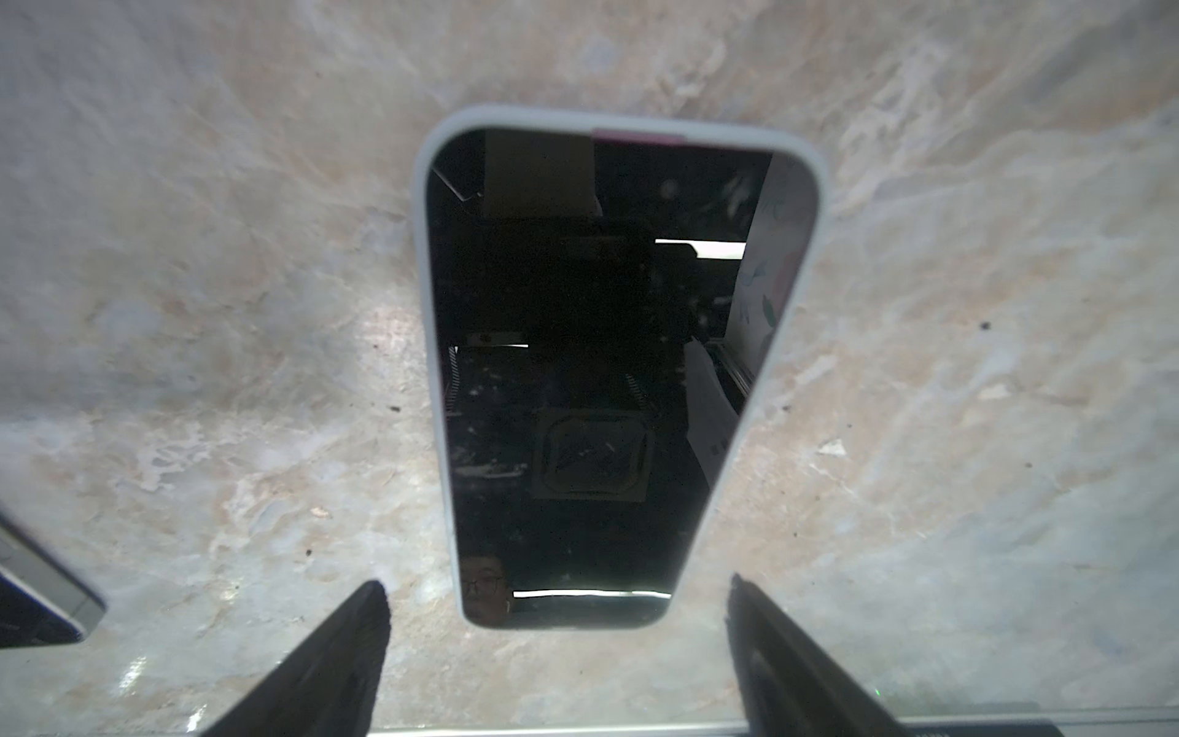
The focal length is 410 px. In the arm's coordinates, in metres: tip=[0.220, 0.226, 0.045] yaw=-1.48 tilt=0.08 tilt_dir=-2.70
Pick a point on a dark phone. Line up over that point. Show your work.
Dark phone: at (605, 384)
Where the gripper would land: (551, 487)
Error right in the picture: about 0.014 m
Error up in the picture: about 0.035 m
Picture right, in the arm's axes = (cos(yaw), sin(yaw)) = (cos(-1.48), sin(-1.48)) = (0.091, -0.996)
Picture up, in the arm's axes = (-sin(yaw), cos(yaw)) = (0.996, 0.091)
Move = error right * picture right + error up * picture up = 0.014 * (0.091, -0.996) + 0.035 * (0.996, 0.091) = (0.036, -0.011) m
Target = tip + move = (0.220, 0.226) + (0.036, -0.011) = (0.256, 0.215) m
Distance to move = sqrt(0.036^2 + (-0.011)^2) = 0.038 m
Lined up before moving (within 0.02 m)? 0.038 >= 0.02, so no
